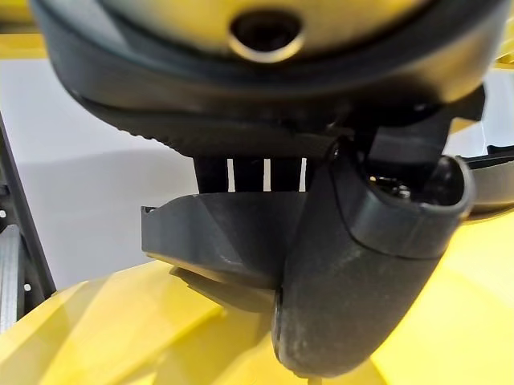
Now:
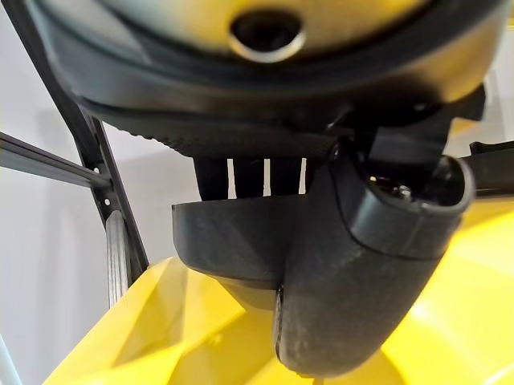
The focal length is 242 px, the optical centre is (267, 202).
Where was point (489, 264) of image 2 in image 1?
hidden
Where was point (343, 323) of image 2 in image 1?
on the gripper
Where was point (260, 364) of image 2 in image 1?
out of view
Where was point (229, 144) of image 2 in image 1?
on the gripper
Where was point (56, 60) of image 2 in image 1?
on the gripper
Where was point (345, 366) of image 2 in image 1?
on the gripper
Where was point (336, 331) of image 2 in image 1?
on the gripper
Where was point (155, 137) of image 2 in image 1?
on the gripper
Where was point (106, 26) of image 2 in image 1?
on the gripper
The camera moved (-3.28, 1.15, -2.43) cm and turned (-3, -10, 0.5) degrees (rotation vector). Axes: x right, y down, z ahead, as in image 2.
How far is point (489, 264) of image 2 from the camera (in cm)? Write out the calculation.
Match in image 1: hidden, so can't triangulate
Depth ≈ 13.3 cm
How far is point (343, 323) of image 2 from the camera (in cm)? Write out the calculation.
Match in image 1: it moves with the camera, so can't triangulate
Depth ≈ 7.1 cm
